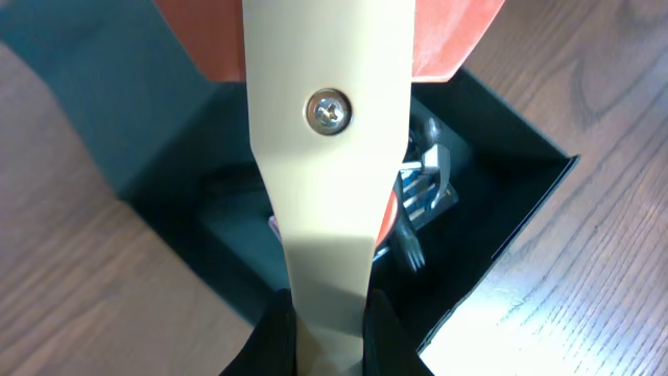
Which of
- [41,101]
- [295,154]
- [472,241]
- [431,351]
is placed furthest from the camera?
[41,101]

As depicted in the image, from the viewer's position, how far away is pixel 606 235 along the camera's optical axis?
0.273m

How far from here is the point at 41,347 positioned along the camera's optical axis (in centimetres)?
25.8

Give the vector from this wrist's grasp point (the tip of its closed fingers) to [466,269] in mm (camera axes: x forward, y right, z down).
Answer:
(116, 82, 17)

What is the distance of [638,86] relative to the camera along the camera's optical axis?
0.948 feet

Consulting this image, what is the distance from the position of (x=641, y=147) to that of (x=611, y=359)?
17.4 cm

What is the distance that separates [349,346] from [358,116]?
0.052 meters

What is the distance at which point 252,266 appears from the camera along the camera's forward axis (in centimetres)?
26.3

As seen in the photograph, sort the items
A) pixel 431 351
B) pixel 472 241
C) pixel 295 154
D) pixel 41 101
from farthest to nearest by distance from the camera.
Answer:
pixel 41 101 > pixel 431 351 > pixel 472 241 > pixel 295 154

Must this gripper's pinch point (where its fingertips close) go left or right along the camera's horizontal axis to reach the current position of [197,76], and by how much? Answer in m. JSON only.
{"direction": "left", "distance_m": 0.084}

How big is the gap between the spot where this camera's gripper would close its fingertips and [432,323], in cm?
12.1

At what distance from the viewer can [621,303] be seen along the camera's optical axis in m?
0.266

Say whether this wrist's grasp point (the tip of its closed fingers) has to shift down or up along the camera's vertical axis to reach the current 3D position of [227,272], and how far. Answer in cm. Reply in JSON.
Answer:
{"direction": "down", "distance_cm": 2.3}

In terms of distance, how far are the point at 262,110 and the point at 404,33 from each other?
0.030m

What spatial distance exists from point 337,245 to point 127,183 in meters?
0.168

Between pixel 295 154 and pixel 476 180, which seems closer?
pixel 295 154

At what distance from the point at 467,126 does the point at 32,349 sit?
0.371 m

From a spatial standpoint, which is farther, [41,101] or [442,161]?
[41,101]

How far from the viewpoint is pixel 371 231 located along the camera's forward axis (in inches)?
2.83

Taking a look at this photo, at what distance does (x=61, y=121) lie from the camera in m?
0.280

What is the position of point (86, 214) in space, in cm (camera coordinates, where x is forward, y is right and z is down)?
(27.1, -20.2, 2.1)

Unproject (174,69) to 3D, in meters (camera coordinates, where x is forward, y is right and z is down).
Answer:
(0.218, -0.105, -0.077)

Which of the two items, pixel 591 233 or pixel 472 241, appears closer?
pixel 472 241

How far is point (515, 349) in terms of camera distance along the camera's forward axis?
0.260 metres

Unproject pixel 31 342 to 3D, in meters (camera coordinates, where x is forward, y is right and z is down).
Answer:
(0.258, -0.234, 0.118)

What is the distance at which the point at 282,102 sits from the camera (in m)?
0.065

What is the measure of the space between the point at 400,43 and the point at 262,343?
0.062 metres
